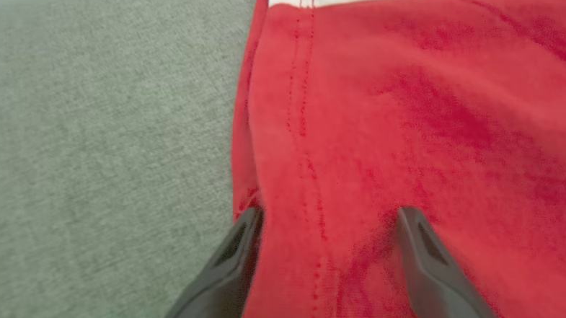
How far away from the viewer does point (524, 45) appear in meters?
0.14

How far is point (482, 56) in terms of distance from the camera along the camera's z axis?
0.436 feet

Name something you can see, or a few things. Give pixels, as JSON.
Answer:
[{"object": "hem", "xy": [296, 114]}]

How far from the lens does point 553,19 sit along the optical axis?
0.14 m

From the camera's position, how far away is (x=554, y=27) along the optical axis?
13.6 cm
